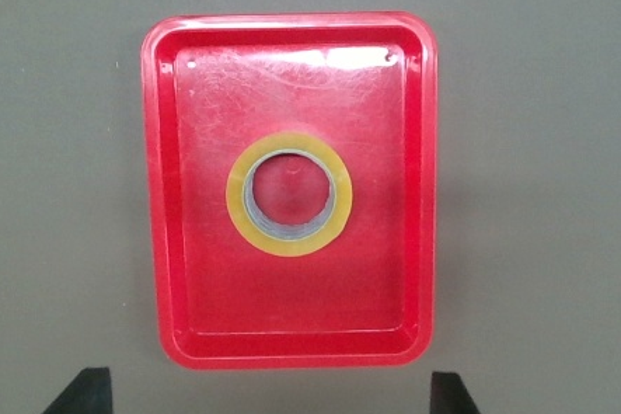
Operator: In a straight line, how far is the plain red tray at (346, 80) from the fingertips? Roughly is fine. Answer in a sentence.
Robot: The fingertips are 39 cm from the plain red tray at (346, 80).
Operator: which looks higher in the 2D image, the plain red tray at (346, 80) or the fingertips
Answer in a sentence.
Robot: In the 2D image, the plain red tray at (346, 80) appears higher than the fingertips.
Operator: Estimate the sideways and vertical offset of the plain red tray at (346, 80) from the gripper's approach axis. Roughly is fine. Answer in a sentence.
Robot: The sideways and vertical offset from the gripper's axis to the plain red tray at (346, 80) is 5 cm to the right and 12 cm up.
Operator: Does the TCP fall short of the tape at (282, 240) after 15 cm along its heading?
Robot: Yes.
